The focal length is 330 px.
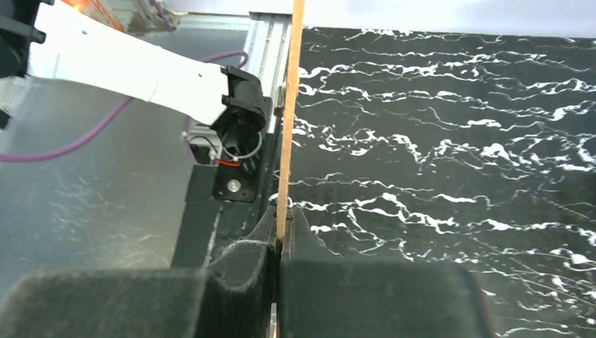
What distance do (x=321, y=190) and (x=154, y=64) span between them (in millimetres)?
288

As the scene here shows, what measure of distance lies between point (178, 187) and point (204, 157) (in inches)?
2.56

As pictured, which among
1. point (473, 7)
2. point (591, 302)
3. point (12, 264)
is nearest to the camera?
point (591, 302)

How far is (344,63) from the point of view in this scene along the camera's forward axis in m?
0.62

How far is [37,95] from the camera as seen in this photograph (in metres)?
0.63

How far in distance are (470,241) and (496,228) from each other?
44 mm

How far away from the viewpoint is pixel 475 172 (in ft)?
1.66

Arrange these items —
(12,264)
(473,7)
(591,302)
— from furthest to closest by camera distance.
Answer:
(473,7), (12,264), (591,302)

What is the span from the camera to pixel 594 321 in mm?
410

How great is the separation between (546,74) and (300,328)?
0.73 metres

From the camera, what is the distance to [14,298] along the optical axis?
3.1cm

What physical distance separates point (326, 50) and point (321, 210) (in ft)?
1.06

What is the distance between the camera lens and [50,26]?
0.30 metres

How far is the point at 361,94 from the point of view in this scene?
0.58 metres

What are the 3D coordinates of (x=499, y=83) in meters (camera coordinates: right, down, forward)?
(0.361, -0.152, 0.576)

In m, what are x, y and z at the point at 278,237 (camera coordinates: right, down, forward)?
(-0.006, 0.022, 0.103)

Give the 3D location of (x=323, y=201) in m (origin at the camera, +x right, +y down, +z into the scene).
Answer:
(0.039, 0.051, 0.503)

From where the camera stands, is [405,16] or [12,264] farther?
[405,16]

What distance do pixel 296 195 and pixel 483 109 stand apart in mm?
355

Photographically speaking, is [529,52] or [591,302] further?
[529,52]

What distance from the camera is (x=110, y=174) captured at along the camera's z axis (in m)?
0.55

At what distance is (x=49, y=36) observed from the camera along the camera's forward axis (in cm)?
29.8

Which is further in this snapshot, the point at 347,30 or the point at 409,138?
the point at 347,30
